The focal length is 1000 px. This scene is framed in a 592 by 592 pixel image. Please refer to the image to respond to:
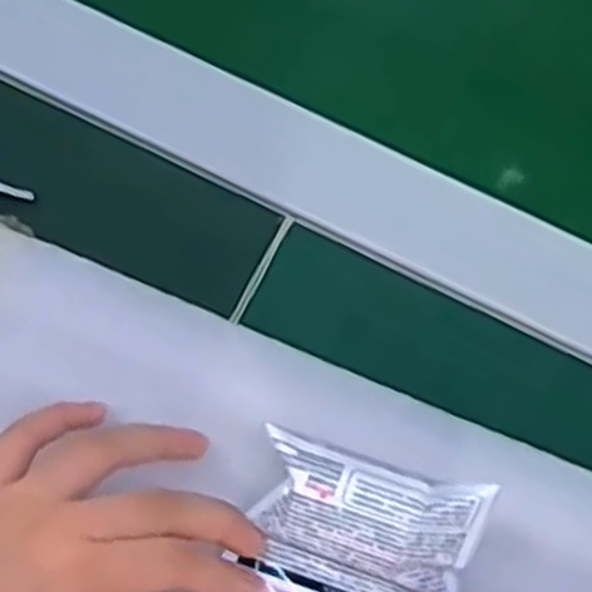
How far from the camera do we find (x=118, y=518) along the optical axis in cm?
36.1

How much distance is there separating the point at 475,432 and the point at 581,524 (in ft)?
0.191

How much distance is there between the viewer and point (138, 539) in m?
0.360

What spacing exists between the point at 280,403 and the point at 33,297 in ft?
0.385

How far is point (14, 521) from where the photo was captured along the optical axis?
13.98 inches

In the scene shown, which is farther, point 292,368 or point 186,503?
point 292,368

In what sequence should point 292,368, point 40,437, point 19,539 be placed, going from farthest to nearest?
1. point 292,368
2. point 40,437
3. point 19,539

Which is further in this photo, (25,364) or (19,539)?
(25,364)

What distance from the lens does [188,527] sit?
0.373 m

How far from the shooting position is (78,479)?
370mm

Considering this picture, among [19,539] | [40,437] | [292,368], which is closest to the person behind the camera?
[19,539]

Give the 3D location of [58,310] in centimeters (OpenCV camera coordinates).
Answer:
(-10.4, 0.7, 43.2)

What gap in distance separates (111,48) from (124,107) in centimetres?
3.1

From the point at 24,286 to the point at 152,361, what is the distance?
0.066 meters

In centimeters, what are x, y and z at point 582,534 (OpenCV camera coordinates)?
(12.0, 10.1, 41.7)

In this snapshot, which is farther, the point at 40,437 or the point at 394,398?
the point at 394,398

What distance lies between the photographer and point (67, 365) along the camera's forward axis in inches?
16.70

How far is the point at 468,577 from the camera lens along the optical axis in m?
0.395

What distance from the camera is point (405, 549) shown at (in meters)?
0.376

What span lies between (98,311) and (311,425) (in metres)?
0.105

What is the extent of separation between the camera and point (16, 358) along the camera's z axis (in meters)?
0.424

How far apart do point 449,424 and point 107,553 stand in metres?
0.159

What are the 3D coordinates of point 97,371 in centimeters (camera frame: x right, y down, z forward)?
(-8.5, 3.3, 42.3)
